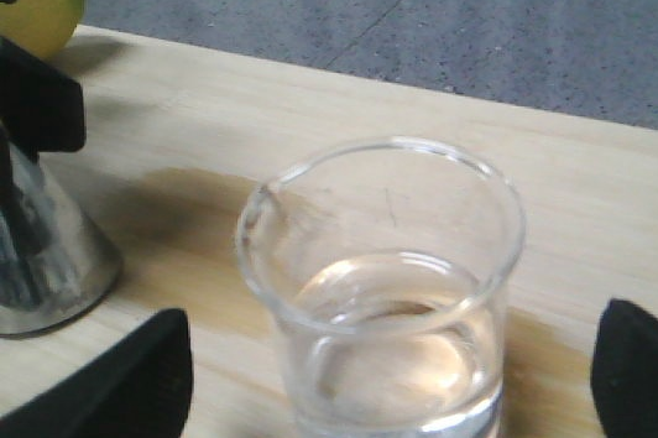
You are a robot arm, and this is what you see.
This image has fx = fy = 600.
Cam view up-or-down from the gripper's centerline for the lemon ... Up
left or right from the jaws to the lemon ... Left
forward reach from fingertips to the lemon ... 176 mm
